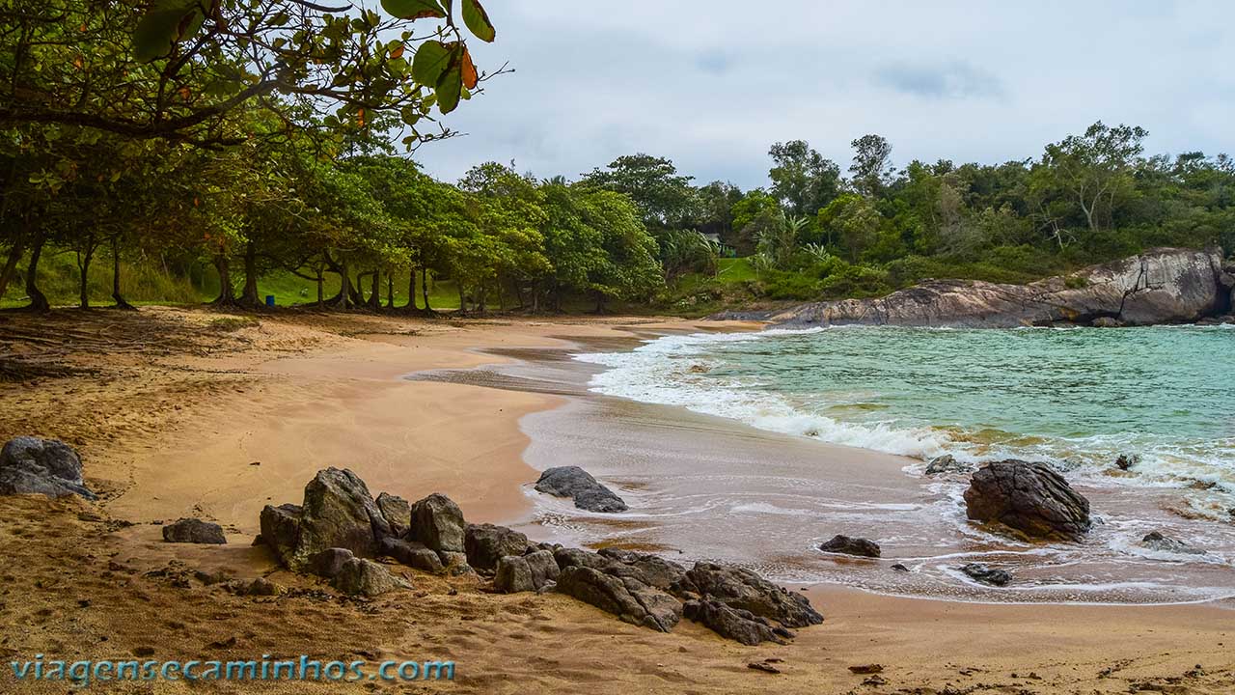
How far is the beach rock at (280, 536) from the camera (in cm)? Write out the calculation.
Edge pixels: (287, 503), (287, 569)
Physical size ≈ 39.9 cm
Size in pixels = 569 − 503 = 66 px
Focal length ≈ 740 px
Depth = focal length × physical size / size in pixels = 740 × 39.9 / 66 = 447.4 cm
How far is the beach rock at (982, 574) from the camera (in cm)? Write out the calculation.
Edge pixels: (960, 567), (1011, 581)
Physical size ≈ 39.2 cm
Size in pixels = √((1011 − 960)² + (581 − 567)²) = 53 px
Depth = focal length × physical size / size in pixels = 740 × 39.2 / 53 = 547.3 cm
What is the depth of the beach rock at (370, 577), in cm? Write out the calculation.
Edge pixels: (336, 573), (399, 585)
Physical size ≈ 35.3 cm
Size in pixels = √((399 − 336)² + (585 − 573)²) = 64 px
Depth = focal length × physical size / size in pixels = 740 × 35.3 / 64 = 408.2 cm
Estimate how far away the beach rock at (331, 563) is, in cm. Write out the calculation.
Edge pixels: (310, 557), (355, 557)
Physical size ≈ 25.6 cm
Size in pixels = 355 − 310 = 45 px
Depth = focal length × physical size / size in pixels = 740 × 25.6 / 45 = 421.0 cm
